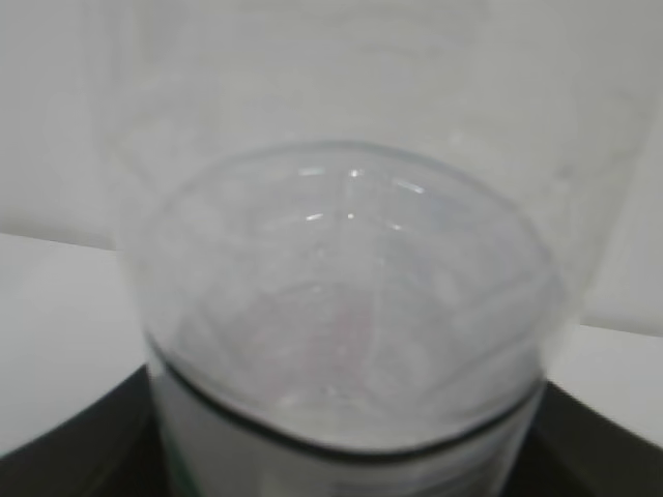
Compute the depth of the spot at (20,300) in camera coordinates. (Unit: cm) Digits only.
34.9
need distance the spot at (123,88) to the spot at (46,28)
(Unit: cm) Digits only.
6.4
depth from camera for the spot at (46,28)
(Unit: cm) Digits only.
33.8
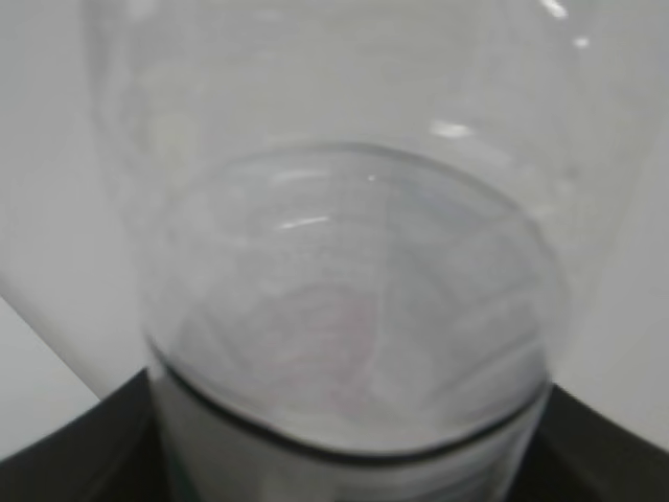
Compute the depth of the spot at (4,451) in camera coordinates. (Unit: cm) Digits only.
41.3
need distance the spot at (72,333) to the spot at (86,333)
(Unit: cm) Digits only.
1.9
depth from camera for the spot at (72,333)
(Unit: cm) Digits only.
53.1
